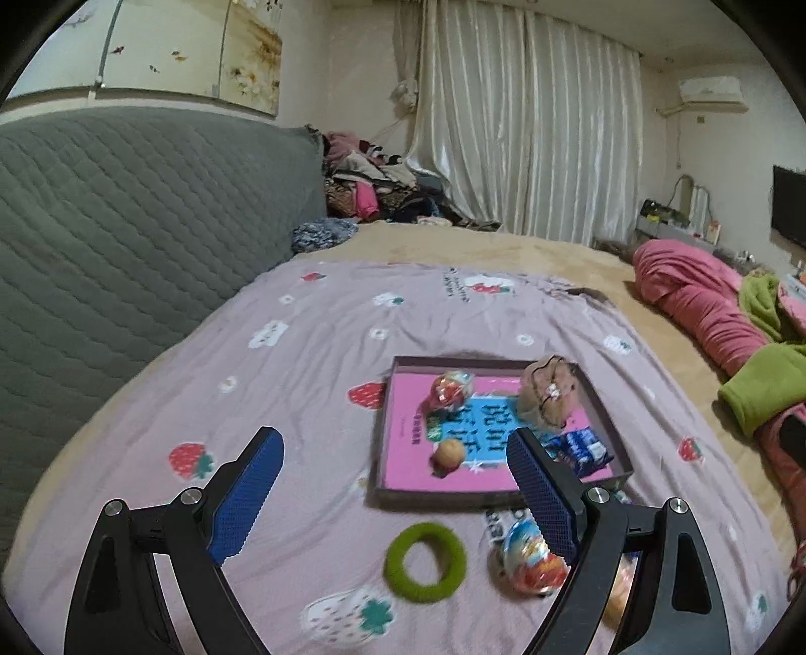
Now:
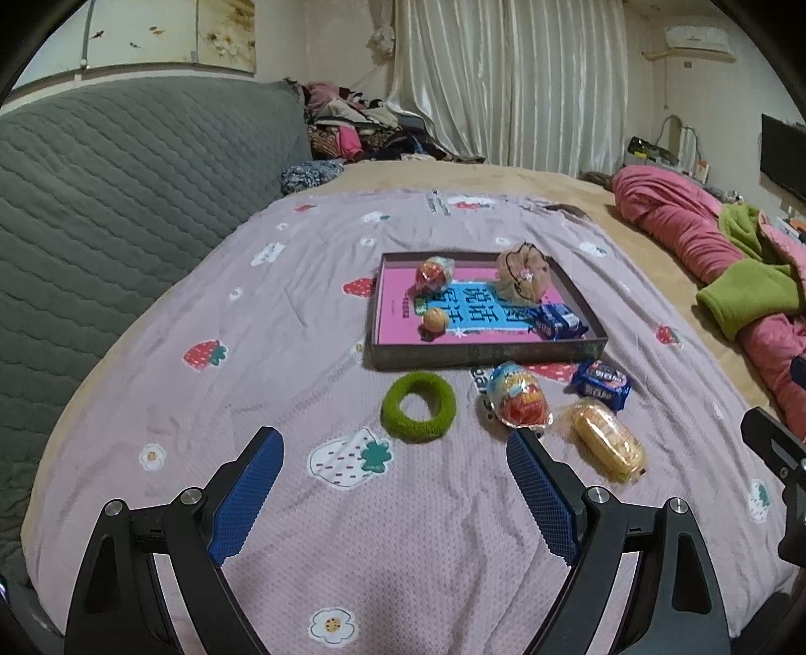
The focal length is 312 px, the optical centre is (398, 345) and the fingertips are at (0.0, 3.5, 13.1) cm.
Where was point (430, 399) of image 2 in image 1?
[438, 552]
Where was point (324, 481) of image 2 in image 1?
[320, 640]
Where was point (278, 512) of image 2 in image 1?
out of view
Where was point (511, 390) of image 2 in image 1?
[529, 559]
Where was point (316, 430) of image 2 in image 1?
[312, 580]
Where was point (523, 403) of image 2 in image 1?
[540, 572]
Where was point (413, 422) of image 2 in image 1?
[419, 582]
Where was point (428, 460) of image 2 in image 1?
[431, 622]
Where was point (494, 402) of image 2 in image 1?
[508, 565]
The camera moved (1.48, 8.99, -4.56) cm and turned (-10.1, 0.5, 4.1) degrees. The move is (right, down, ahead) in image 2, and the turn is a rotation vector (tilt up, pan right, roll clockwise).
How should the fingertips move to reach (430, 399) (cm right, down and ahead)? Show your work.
Match in image 1: (438, 552)
Lens distortion: too large to triangulate
Estimated depth ≈ 32.2 cm
Right of the camera ≈ 3.4 cm
Down from the camera ≈ 5.7 cm
Offset = (right, down, depth) − fingertips = (3.4, 5.7, 32.2) − (0.0, 3.5, 13.1) = (3.4, 2.2, 19.1) cm
Would the fingertips close on that exact spot? no
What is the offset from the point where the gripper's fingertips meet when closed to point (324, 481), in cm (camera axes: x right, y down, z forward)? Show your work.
Match in image 1: (320, 640)
Lens distortion: too large to triangulate
Estimated depth ≈ 24.4 cm
Right of the camera ≈ -6.3 cm
Down from the camera ≈ 11.7 cm
Offset = (right, down, depth) − fingertips = (-6.3, 11.7, 24.4) − (0.0, 3.5, 13.1) = (-6.3, 8.2, 11.3) cm
Would the fingertips close on that exact spot? no
